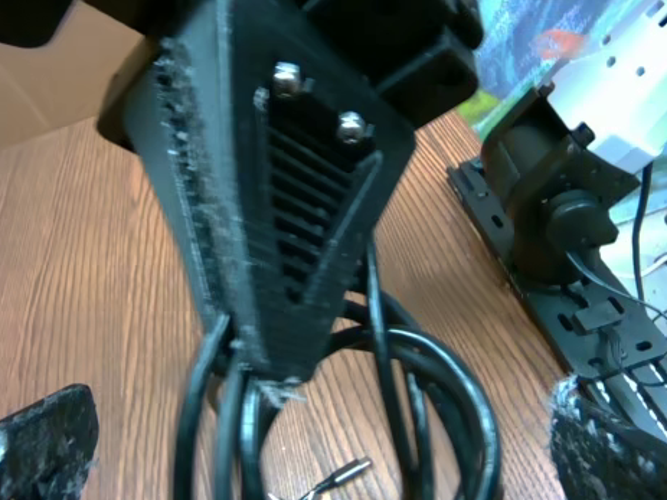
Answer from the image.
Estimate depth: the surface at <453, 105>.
5 inches from the camera.

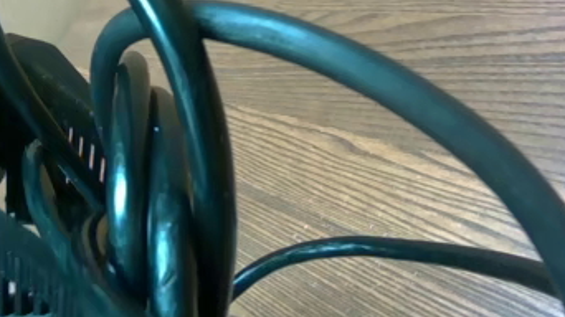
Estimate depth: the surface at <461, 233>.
14 inches from the camera.

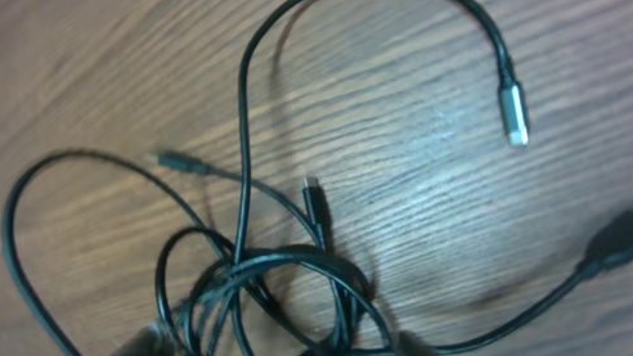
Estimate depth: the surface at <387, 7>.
10 inches from the camera.

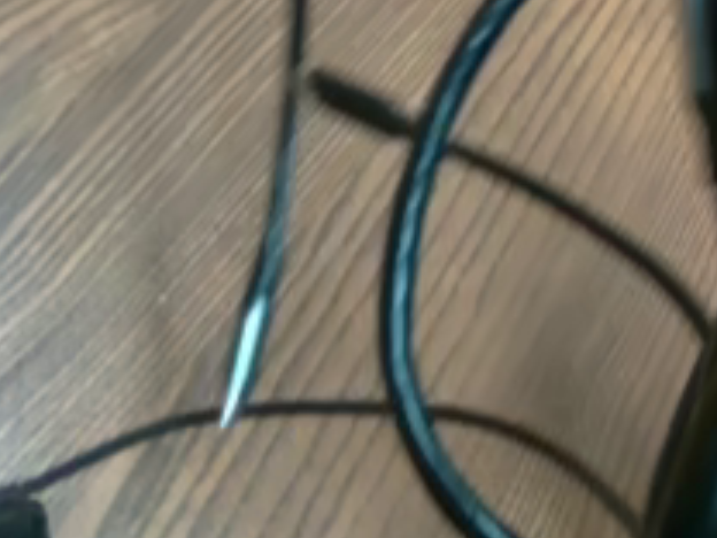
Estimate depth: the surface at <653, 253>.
20 inches from the camera.

